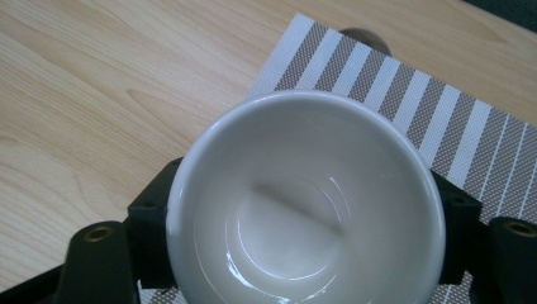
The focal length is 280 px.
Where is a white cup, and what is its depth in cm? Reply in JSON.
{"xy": [304, 219], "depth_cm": 9.2}
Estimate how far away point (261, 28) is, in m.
0.195
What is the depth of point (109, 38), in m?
0.190
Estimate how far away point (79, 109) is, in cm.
17.7
